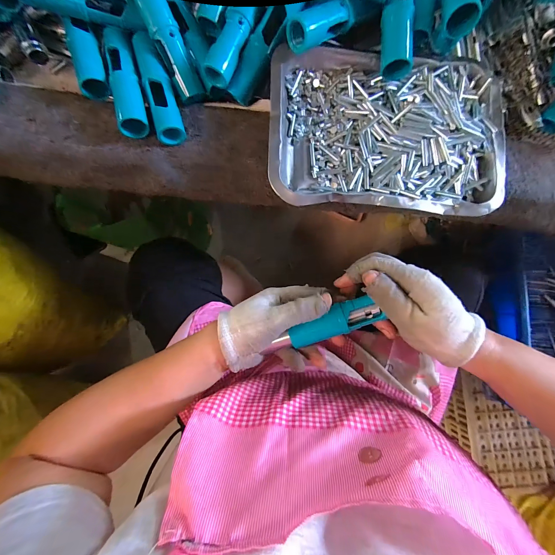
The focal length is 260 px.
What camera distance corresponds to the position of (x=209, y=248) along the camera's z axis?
94.5 centimetres

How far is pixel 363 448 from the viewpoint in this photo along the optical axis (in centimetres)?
20.0

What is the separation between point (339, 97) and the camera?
297 mm

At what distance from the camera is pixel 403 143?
0.28 meters

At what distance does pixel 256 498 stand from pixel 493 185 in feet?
1.19

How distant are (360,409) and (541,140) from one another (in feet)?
1.28

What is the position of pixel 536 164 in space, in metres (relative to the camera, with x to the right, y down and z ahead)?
(0.315, -0.137, 0.320)

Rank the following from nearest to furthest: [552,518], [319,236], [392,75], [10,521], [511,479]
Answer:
[10,521] < [392,75] < [552,518] < [511,479] < [319,236]

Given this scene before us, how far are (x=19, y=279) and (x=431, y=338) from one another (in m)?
0.69

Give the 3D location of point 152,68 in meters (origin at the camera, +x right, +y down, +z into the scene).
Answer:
(-0.134, -0.224, 0.279)

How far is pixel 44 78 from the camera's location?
329 mm

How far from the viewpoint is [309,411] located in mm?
236

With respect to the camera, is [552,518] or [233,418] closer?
[233,418]

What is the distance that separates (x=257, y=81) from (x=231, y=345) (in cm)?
29.0

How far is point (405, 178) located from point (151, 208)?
0.52 meters

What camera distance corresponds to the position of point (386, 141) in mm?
286

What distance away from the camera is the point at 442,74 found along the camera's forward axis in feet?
0.98

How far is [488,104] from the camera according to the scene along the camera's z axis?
0.29 m

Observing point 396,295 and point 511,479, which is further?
point 511,479

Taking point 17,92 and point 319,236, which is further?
point 319,236

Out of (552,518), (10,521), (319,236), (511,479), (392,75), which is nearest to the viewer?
(10,521)

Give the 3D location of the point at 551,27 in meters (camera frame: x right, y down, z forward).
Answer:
(0.343, -0.313, 0.329)

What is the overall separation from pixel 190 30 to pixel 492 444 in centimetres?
93.4
